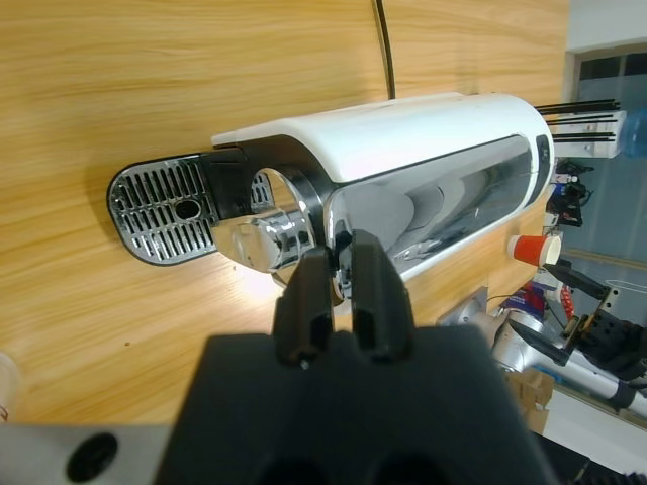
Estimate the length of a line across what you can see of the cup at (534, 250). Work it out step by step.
True span ≈ 6.6 cm
Opposite edges: (534, 236), (534, 265)
Span in the image = 265 - 236 = 29 px
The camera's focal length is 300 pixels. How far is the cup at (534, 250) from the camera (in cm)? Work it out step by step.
Distance from the camera = focal length · true span / span in the image = 300 · 6.6 / 29 = 68.3 cm
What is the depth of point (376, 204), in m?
0.14
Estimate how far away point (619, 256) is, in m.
2.02
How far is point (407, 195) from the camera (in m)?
0.15
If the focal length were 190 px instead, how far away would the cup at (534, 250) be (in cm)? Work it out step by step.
Distance from the camera = focal length · true span / span in the image = 190 · 6.6 / 29 = 43.2 cm
